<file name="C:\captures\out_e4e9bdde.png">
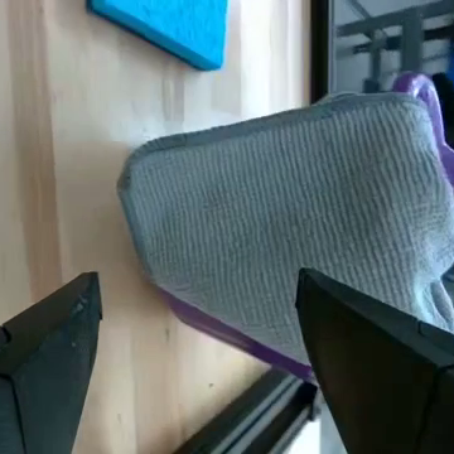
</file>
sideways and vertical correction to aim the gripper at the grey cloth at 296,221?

3.1 centimetres right, 1.1 centimetres up

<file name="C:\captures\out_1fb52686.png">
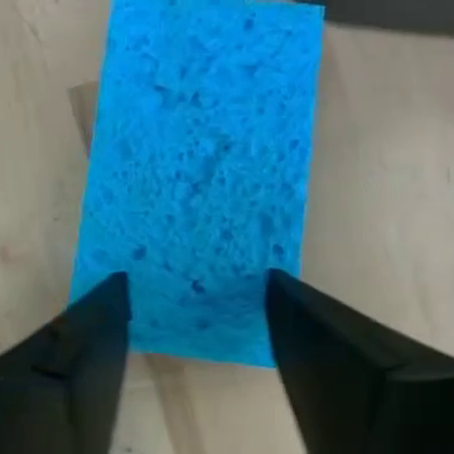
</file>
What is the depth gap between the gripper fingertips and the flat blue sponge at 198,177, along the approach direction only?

About 1.8 centimetres

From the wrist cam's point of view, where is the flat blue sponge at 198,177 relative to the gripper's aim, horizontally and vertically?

0.2 centimetres left, 2.8 centimetres up

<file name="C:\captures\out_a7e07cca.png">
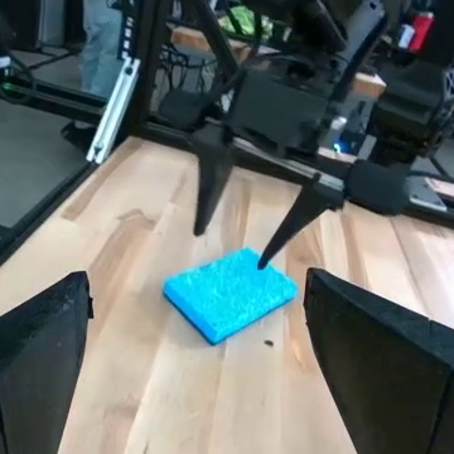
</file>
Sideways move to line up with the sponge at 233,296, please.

4.3 centimetres right

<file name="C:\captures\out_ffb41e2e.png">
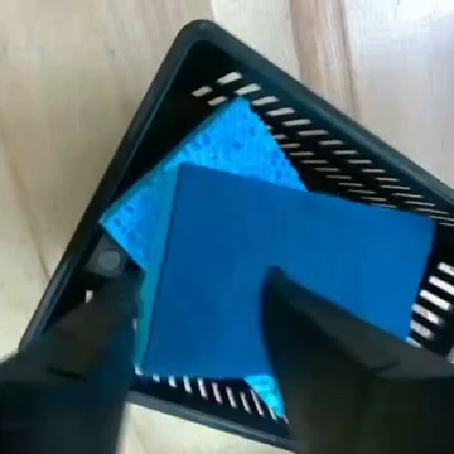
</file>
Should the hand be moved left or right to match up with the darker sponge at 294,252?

Right

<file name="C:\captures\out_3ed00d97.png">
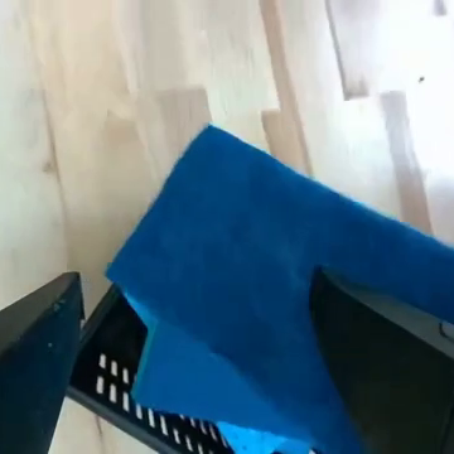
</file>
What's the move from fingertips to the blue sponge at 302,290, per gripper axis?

2.3 centimetres right, 0.5 centimetres up, 0.6 centimetres back

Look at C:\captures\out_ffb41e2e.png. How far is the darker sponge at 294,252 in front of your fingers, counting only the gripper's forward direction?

About 2.4 centimetres

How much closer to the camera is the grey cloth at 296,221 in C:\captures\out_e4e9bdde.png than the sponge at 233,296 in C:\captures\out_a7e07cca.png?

19.9 centimetres

